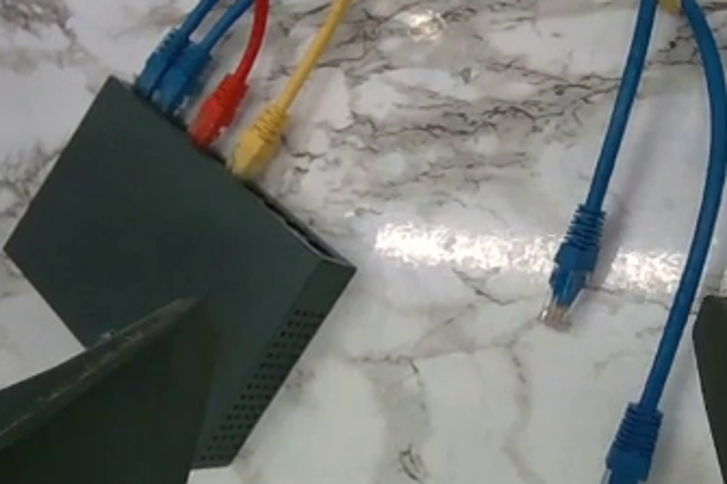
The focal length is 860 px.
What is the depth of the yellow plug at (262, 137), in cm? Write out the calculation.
Actual size ≈ 3.4 cm
Edges: (233, 174), (283, 112)
Size in the image = √((283 − 233)² + (174 − 112)²) = 80 px
Depth = focal length × actual size ÷ size in the image = 860 × 3.4 ÷ 80 = 36.5 cm
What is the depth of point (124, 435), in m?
0.111
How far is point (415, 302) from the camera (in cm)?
32.9
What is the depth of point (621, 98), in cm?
28.8
